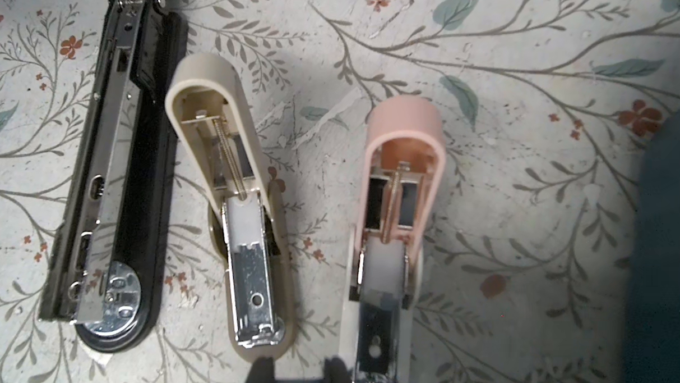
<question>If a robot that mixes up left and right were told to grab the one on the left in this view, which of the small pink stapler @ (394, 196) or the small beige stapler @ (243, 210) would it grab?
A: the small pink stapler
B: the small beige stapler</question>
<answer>A: the small pink stapler</answer>
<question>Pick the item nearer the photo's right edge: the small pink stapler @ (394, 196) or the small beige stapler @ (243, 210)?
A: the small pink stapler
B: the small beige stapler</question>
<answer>A: the small pink stapler</answer>
